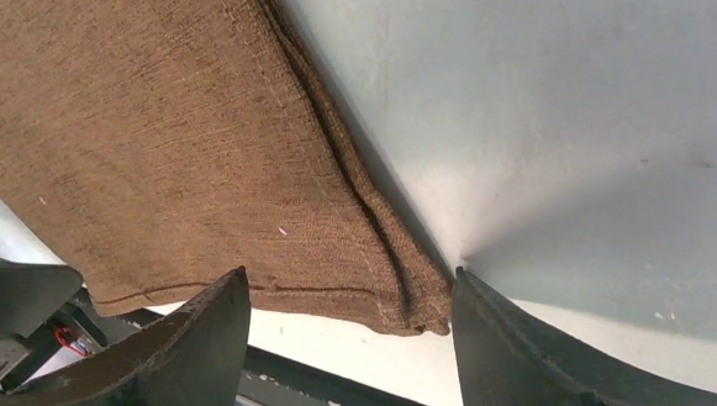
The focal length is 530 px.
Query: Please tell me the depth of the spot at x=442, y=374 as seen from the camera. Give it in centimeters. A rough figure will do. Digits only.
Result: 19
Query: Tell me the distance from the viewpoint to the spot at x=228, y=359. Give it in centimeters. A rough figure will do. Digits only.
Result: 12
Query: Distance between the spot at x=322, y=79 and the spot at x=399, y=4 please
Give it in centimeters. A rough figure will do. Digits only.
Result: 3
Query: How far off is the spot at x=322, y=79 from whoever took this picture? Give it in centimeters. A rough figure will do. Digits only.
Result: 13
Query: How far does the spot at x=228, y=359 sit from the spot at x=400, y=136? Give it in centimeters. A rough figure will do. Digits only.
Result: 7
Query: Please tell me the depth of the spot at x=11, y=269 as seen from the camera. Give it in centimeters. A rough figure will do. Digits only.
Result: 34
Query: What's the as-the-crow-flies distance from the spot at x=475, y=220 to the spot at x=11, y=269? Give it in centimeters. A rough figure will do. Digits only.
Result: 33
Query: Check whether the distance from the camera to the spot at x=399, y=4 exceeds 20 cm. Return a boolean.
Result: False
